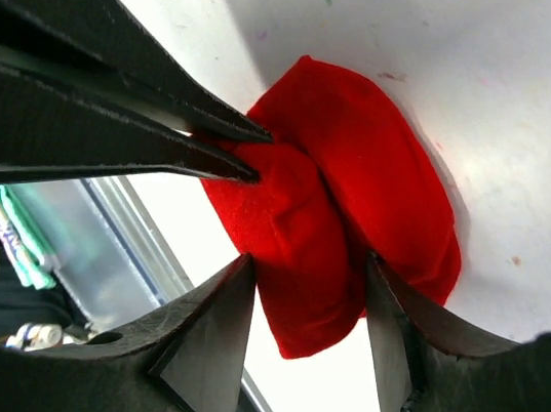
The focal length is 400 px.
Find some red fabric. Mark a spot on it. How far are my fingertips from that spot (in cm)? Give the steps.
Where the fingertips would meet: at (309, 264), depth ≈ 14.9 cm
Red fabric: at (390, 206), depth ≈ 11.7 cm
Forward = object depth − fingertip depth = 11.7 − 14.9 = -3.2 cm
Right of the fingertips ≈ 2.4 cm
Down from the fingertips ≈ -2.1 cm
Straight-line distance = √(forward² + right² + down²) = √((-3.2)² + 2.4² + (-2.1)²) = 4.5 cm
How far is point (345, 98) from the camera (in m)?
0.12
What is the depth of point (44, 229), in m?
0.56
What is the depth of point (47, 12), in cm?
6.5
